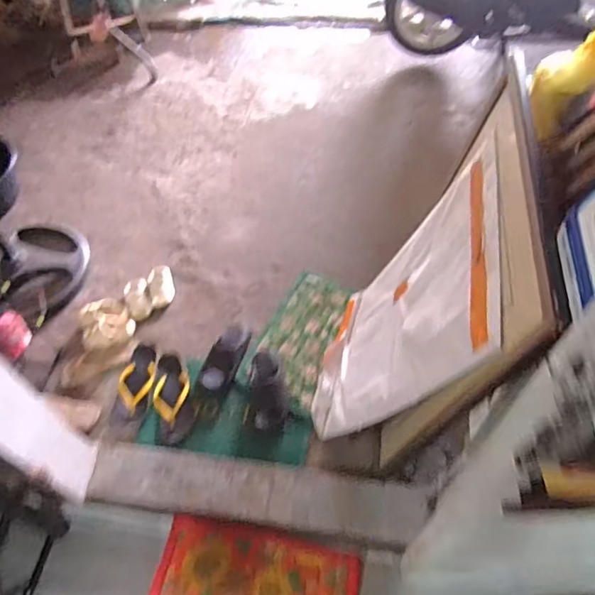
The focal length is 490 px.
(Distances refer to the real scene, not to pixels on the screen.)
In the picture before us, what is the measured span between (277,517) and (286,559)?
110 millimetres

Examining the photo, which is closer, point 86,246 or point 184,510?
point 184,510

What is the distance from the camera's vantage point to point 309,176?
2.107 meters

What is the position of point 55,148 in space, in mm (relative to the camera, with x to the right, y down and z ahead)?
(-1161, -712, 2343)

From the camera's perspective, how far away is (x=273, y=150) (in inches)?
89.95

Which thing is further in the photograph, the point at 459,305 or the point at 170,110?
the point at 170,110

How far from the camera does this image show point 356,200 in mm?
1941

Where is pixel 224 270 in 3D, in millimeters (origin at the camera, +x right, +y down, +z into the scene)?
(-281, -105, 1887)

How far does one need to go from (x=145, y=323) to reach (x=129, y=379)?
25.8cm

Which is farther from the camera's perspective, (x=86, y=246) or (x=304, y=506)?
(x=86, y=246)

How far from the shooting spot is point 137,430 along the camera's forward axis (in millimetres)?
1459

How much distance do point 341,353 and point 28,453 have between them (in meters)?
0.888

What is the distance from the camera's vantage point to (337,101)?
247.1 cm

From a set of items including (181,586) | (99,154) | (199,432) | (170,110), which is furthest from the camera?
(170,110)

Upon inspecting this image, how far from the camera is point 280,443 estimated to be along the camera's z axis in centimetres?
142.6

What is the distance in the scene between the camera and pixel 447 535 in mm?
1249

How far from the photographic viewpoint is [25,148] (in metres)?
2.350

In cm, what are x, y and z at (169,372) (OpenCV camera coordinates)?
(-41.4, 24.2, 158.2)

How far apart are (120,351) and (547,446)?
1.487 metres

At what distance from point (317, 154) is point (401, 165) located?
37.9 centimetres

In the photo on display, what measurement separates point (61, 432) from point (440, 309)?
0.951m

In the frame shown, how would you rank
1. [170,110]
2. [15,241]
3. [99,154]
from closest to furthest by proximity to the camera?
[15,241] < [99,154] < [170,110]

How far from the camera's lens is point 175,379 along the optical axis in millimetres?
1550
